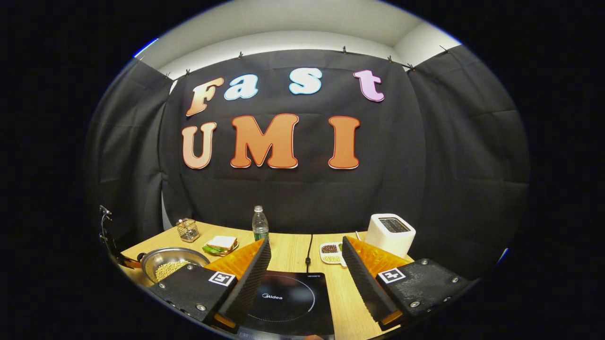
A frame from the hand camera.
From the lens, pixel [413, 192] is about 28 inches away.
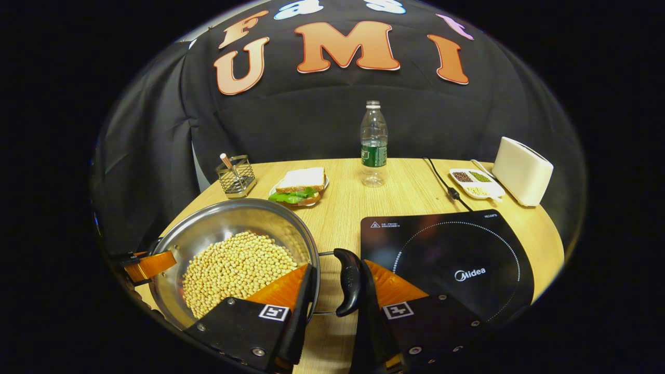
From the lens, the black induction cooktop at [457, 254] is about 6 inches away.
